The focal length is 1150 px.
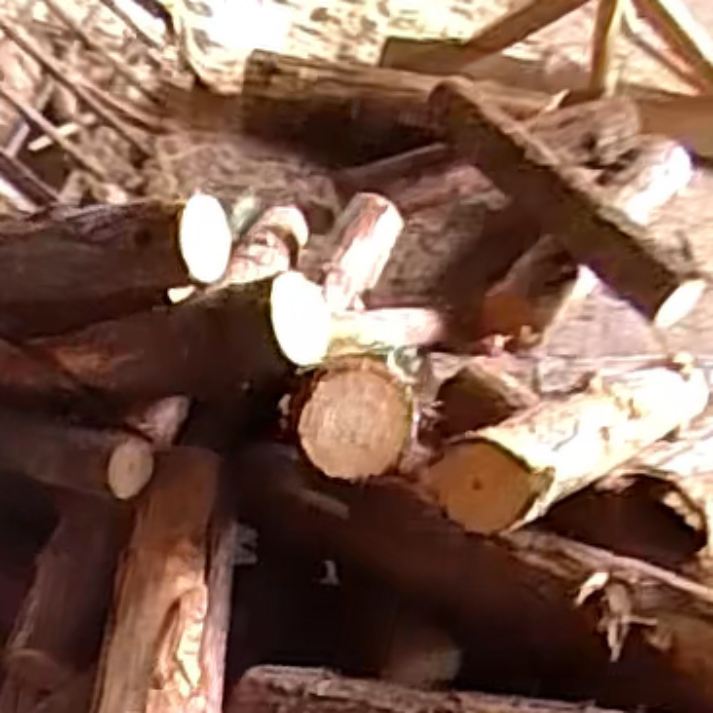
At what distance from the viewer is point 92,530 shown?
1.098 metres

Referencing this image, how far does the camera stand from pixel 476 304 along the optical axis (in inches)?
69.83

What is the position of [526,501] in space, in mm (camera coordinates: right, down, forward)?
(144, 123, 967)

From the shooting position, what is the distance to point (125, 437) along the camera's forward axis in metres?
1.097

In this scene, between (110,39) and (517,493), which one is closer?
(517,493)

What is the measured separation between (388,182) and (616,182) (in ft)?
1.242

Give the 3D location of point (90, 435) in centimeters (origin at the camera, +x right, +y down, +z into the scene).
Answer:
(-25.3, 7.6, 109.3)

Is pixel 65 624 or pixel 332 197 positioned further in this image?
pixel 332 197

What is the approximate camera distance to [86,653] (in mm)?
1052

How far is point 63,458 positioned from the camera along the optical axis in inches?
44.01

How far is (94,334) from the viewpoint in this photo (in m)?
1.187

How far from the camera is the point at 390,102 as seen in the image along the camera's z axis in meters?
2.019

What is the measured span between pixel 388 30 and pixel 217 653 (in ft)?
6.346

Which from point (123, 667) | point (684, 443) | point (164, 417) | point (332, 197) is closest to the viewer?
point (123, 667)

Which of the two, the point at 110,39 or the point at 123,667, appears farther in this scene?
the point at 110,39

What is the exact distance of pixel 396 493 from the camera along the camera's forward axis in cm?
104.5

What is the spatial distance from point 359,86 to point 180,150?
34.1 cm

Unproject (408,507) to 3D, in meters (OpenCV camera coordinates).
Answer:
(0.047, 0.138, 1.041)

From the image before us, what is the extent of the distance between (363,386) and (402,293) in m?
0.872

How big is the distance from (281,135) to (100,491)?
115.4 centimetres

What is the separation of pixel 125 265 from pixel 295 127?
0.951 m

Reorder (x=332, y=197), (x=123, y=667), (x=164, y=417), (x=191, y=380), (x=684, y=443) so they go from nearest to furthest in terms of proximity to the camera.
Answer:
(x=123, y=667) → (x=191, y=380) → (x=164, y=417) → (x=684, y=443) → (x=332, y=197)

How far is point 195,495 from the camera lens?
1.083 m
